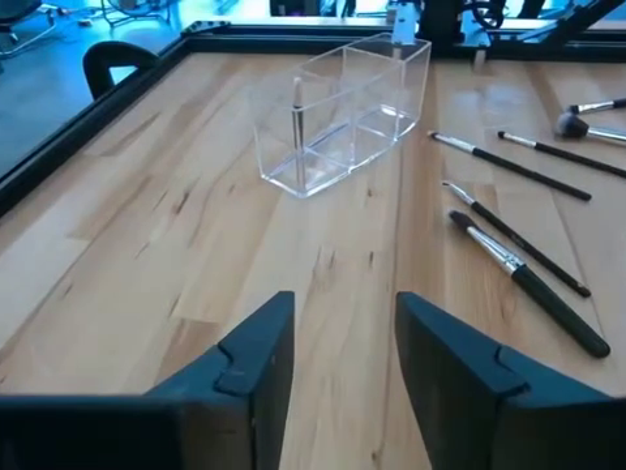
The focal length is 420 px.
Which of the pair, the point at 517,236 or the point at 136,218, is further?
the point at 136,218

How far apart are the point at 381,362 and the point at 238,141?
0.281 meters

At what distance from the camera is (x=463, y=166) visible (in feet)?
1.247

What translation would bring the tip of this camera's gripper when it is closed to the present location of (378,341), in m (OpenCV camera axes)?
(0.030, 0.042, 0.139)

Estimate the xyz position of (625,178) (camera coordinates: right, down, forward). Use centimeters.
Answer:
(26.5, -4.8, 35.8)

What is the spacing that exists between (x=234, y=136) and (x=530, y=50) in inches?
16.07

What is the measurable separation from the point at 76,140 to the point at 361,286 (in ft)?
1.123

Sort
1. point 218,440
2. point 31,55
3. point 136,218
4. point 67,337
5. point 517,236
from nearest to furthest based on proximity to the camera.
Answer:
point 218,440 < point 67,337 < point 517,236 < point 136,218 < point 31,55

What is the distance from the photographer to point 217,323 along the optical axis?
0.262m

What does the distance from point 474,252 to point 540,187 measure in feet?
0.353

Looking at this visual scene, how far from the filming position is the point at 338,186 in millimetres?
366

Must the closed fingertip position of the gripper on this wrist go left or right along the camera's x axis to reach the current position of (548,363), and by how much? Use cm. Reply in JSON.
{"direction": "right", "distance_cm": 12.2}

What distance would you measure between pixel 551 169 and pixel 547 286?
15.4 centimetres

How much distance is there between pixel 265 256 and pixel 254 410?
24.5 cm

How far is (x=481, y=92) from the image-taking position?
1.622 feet

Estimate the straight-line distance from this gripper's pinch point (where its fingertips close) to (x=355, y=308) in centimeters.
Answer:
16.1

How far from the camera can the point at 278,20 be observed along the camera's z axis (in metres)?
0.703

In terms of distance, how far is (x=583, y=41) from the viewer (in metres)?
0.548

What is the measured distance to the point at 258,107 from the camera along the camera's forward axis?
48.9 centimetres

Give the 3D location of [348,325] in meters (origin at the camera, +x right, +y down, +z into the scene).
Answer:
(0.022, 0.055, 0.257)

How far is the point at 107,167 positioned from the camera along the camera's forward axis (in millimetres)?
405

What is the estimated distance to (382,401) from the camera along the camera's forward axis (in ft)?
0.724

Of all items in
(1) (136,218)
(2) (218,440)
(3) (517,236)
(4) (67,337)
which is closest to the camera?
(2) (218,440)

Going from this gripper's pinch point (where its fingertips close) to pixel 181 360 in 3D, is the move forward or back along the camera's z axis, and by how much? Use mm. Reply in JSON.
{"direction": "forward", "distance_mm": 134}

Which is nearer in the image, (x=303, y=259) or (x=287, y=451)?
(x=287, y=451)

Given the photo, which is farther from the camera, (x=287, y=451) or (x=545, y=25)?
(x=545, y=25)

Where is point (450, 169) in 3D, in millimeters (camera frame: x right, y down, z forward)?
(123, -59, 379)
